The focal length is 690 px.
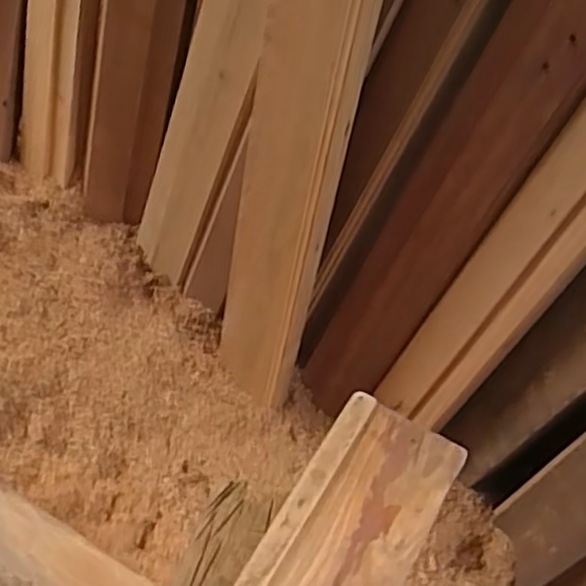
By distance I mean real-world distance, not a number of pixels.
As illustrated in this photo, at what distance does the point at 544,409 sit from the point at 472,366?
0.333 feet

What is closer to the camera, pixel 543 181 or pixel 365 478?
pixel 365 478

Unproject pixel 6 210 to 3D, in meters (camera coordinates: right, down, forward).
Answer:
(-0.415, -0.120, 1.025)

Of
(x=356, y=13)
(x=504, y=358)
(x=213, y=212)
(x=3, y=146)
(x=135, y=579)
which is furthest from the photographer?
(x=3, y=146)

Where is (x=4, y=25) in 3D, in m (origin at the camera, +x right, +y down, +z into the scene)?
(-0.430, -0.401, 1.061)

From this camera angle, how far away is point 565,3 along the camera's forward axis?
2.031 feet

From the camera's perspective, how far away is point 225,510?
64.1cm

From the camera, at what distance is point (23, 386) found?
36.70 inches

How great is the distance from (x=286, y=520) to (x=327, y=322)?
46.0 cm

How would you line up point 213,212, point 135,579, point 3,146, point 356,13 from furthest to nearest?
point 3,146
point 213,212
point 356,13
point 135,579

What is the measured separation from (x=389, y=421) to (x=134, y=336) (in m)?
0.496

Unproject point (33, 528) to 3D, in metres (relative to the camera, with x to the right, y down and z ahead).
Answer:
(-0.212, 0.194, 0.573)

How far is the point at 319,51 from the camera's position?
70.7 cm

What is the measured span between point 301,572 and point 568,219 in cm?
43.4

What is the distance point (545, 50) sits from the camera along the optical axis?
639 millimetres

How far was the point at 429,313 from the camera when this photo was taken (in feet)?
2.842

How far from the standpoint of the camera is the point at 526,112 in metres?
0.687

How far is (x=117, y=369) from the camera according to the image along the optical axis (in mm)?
970

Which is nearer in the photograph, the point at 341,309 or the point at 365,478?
the point at 365,478

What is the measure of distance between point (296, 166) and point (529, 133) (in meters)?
0.252

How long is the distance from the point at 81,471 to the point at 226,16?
596 mm

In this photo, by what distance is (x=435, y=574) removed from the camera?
924 millimetres

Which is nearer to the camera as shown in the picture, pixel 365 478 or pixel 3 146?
pixel 365 478
